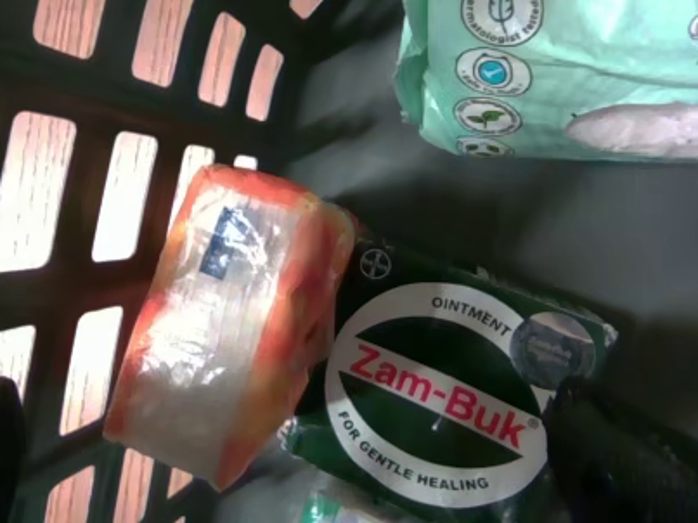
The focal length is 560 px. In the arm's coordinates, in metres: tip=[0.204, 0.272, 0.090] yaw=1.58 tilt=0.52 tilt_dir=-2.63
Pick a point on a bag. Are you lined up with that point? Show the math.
Bag: at (615, 37)
Going straight down, the gripper lands at: (284, 399)
Offset right in the image ≈ 0.056 m
Offset up in the image ≈ 0.064 m
Image right, in the arm's axes = (cos(yaw), sin(yaw)) = (cos(1.58), sin(1.58)) = (-0.009, 1.000)
Image up, in the arm's axes = (-sin(yaw), cos(yaw)) = (-1.000, -0.009)
Move = offset right × image right + offset up × image up = 0.056 × (-0.009, 1.000) + 0.064 × (-1.000, -0.009) = (-0.065, 0.055) m
Target = tip + move = (0.204, 0.272) + (-0.065, 0.055) = (0.139, 0.327) m
Length of the move = √((-0.065)² + 0.055²) = 0.085 m
Lined up (within 0.02 m)? 0.085 ≥ 0.02, so no
